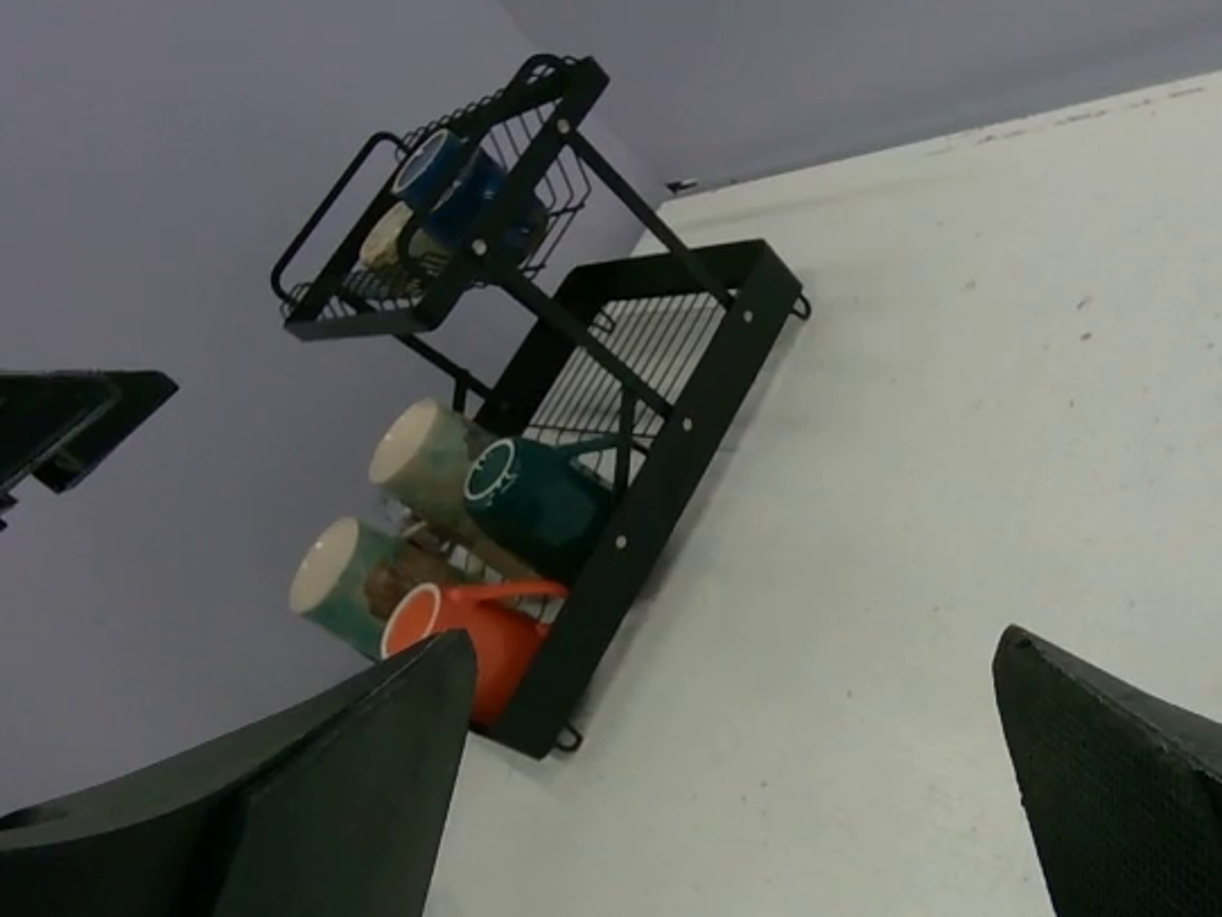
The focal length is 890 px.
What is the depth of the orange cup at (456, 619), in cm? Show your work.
True span ≈ 8.6 cm
Edge pixels: (410, 594), (528, 659)
Span in the image = √((528 - 410)² + (659 - 594)²) = 135 px
Depth = focal length · true span / span in the image = 890 · 8.6 / 135 = 56.7 cm
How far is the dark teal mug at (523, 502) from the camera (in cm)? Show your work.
True span ≈ 9.6 cm
Edge pixels: (463, 496), (611, 511)
Span in the image = √((611 - 463)² + (511 - 496)²) = 149 px
Depth = focal length · true span / span in the image = 890 · 9.6 / 149 = 57.3 cm
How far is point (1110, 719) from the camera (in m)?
0.10
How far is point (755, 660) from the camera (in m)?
0.53
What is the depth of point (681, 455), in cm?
61.3
